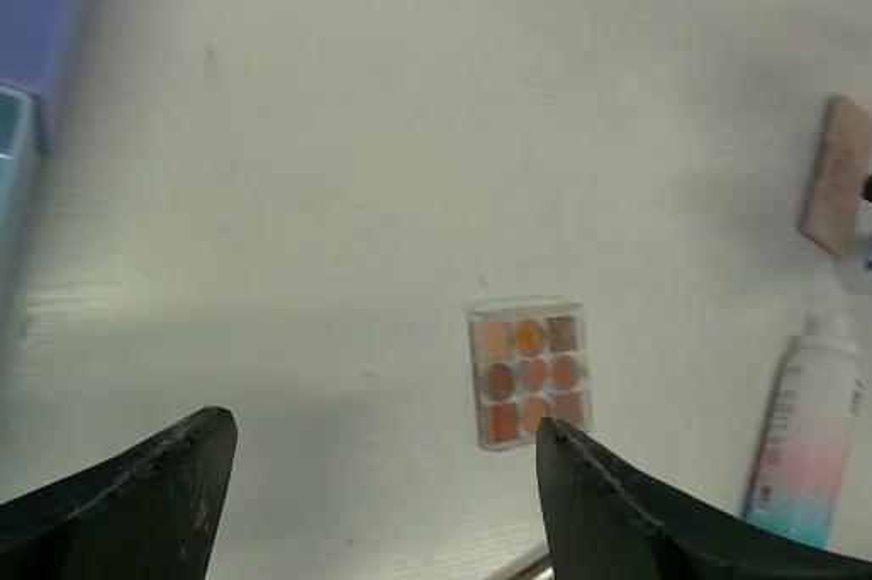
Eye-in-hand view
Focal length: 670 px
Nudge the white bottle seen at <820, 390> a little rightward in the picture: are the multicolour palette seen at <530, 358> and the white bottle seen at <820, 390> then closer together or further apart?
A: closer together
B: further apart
B
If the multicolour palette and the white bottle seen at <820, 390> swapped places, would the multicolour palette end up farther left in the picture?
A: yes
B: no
B
